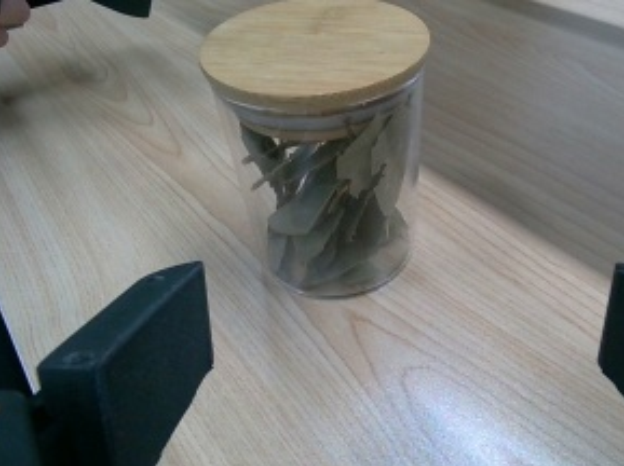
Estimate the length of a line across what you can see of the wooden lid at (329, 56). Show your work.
True size ≈ 6.2 cm
Edges: (201, 56), (424, 56)
Apparent size = 424 − 201 = 223 px
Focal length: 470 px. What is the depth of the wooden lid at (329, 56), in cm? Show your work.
Distance from the camera = focal length × true size / apparent size = 470 × 6.2 / 223 = 13.1 cm
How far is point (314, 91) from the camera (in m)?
0.115
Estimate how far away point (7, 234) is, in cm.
21.1
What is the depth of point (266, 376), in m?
0.157
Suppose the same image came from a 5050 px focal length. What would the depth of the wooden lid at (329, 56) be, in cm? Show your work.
Distance from the camera = focal length × true size / apparent size = 5050 × 6.2 / 223 = 140.4 cm
